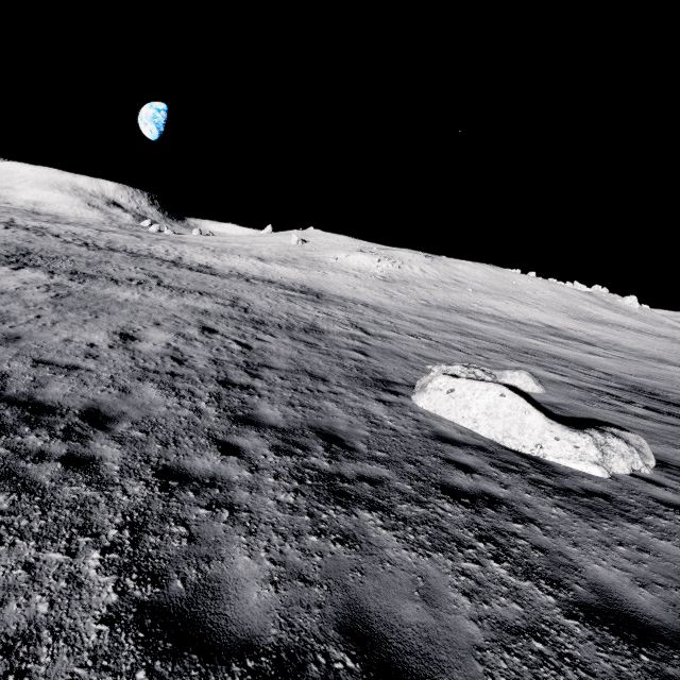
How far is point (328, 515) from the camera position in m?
4.24

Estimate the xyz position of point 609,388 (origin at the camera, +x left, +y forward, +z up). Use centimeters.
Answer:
(-1313, 1658, -236)

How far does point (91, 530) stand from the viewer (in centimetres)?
343

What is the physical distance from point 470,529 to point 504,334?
28.7m

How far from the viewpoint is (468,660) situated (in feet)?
8.98

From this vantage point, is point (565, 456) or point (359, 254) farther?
point (359, 254)

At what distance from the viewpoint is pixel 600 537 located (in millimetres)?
4688

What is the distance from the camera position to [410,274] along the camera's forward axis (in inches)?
2160

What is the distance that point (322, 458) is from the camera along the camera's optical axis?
5.68m

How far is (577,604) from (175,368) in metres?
8.96

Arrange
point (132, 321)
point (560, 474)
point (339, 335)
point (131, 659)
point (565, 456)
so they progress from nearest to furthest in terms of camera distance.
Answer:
point (131, 659), point (560, 474), point (565, 456), point (132, 321), point (339, 335)

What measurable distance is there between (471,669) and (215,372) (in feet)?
26.5

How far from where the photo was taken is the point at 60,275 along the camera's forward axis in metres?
18.5

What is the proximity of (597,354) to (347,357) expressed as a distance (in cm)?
2614

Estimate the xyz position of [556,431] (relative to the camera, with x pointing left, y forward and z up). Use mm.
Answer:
(-4760, 7484, -2023)

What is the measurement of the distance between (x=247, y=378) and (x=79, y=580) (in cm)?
634

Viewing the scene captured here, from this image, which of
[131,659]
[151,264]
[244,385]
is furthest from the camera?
[151,264]

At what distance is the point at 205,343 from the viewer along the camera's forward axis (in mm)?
11734

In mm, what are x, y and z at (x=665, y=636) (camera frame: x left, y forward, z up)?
(-3105, 3242, -2832)

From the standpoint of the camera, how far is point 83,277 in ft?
62.8

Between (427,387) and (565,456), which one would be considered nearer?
(565,456)

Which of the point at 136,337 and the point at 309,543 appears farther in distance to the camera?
the point at 136,337

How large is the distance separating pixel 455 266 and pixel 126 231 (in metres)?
73.1
